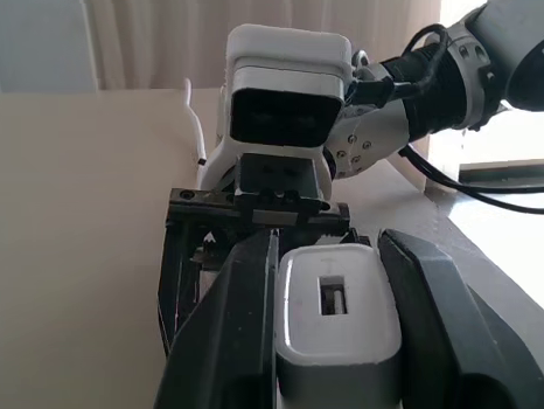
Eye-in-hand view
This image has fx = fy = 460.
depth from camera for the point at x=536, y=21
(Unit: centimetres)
27 cm
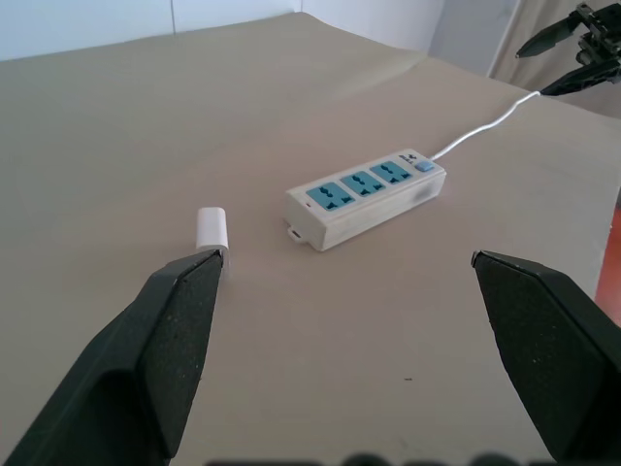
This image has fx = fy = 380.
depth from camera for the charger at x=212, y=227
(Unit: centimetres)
30 cm
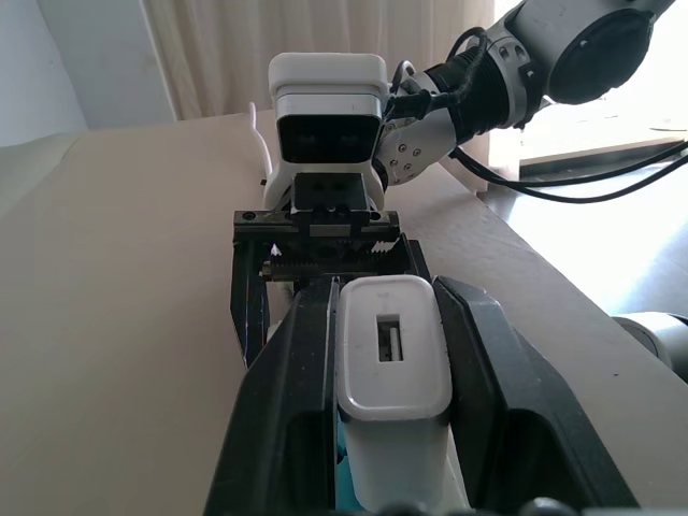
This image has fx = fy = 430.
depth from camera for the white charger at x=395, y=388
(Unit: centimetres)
8 cm
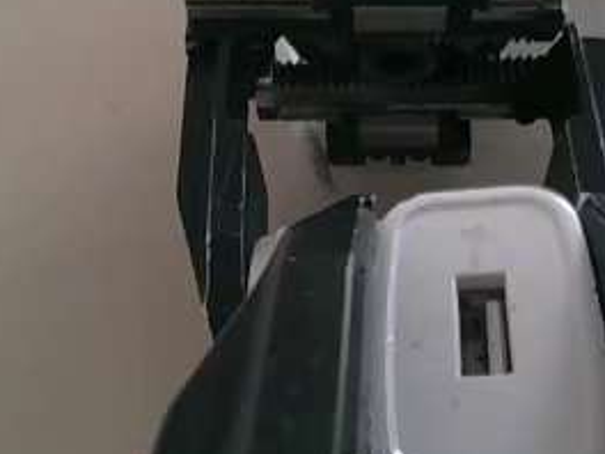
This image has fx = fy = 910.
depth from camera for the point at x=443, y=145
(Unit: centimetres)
22 cm
